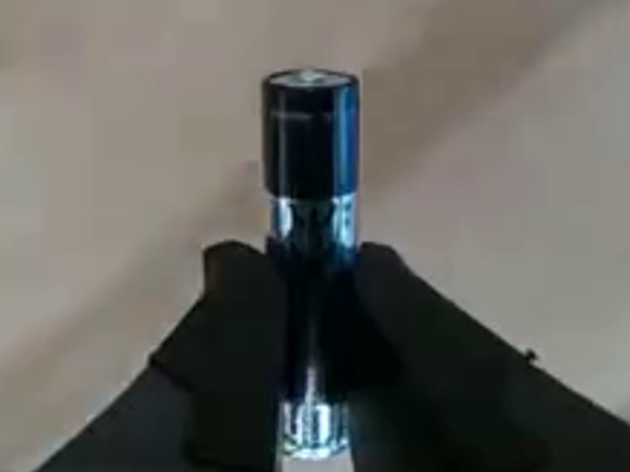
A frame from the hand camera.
In terms of depth, which comes first from the camera: the small black-and-silver battery near (309, 156) or the spot at pixel (346, 4)? Answer in a sentence.
Comparing the small black-and-silver battery near (309, 156) and the spot at pixel (346, 4), the smaller distance from the camera belongs to the small black-and-silver battery near (309, 156).
Is the spot at pixel (110, 177) located more distant from the camera compared to the spot at pixel (369, 309)? Write 1 for yes and 0 for no.
1
What distance is the spot at pixel (237, 194) from the camera at? Answer in a sentence.
The camera is separated from the spot at pixel (237, 194) by 18.5 cm.
So how far away from us is the spot at pixel (487, 119) in this picture? Answer in a sentence.
In camera coordinates, the spot at pixel (487, 119) has a depth of 18.3 cm.
distance camera the spot at pixel (599, 343)
Answer in a sentence.
Relative to the camera, the spot at pixel (599, 343) sits at a depth of 19.8 cm.
Distance of the spot at pixel (58, 283) from the lens? Answer in a sentence.
In camera coordinates, the spot at pixel (58, 283) has a depth of 18.7 cm.
